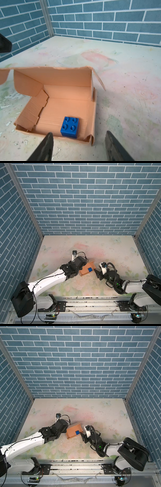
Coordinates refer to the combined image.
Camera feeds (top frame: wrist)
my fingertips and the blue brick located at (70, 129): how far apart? That's about 3.5 in.
